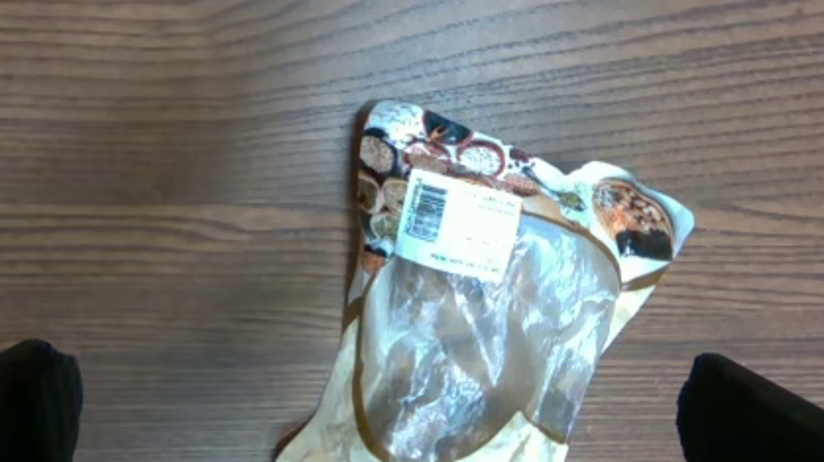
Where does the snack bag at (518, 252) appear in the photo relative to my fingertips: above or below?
above
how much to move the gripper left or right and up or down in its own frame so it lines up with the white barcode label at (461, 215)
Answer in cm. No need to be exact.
4cm to the right, 7cm down
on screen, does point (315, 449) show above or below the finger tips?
below
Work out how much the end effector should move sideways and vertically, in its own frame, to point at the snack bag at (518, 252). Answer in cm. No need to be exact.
6cm to the right, 8cm down
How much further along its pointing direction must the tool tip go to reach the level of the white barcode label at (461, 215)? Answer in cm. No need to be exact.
~16cm
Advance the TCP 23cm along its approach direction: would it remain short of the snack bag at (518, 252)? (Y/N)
N
